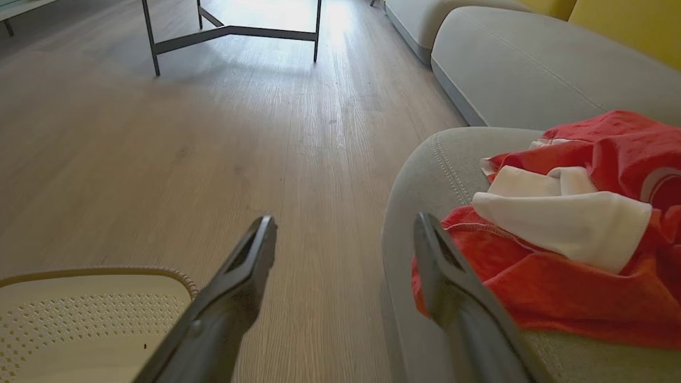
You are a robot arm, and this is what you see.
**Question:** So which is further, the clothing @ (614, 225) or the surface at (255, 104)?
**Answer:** the surface at (255, 104)

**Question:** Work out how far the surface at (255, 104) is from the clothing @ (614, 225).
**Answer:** about 114.9 cm

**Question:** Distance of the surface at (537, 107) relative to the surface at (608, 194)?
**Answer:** about 70.7 cm

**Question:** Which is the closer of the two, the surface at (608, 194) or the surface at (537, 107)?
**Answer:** the surface at (608, 194)

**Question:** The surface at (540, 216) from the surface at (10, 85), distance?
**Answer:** about 157.8 cm

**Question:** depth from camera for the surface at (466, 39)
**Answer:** about 124.5 cm

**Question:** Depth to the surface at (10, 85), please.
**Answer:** about 111.1 cm

